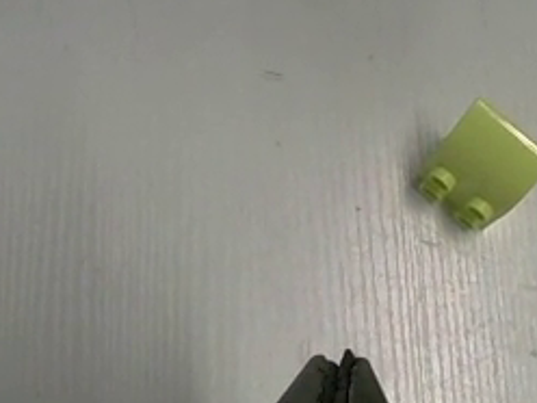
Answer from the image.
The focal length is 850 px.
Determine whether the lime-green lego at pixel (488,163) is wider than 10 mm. yes
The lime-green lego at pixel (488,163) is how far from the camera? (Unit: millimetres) about 272 mm
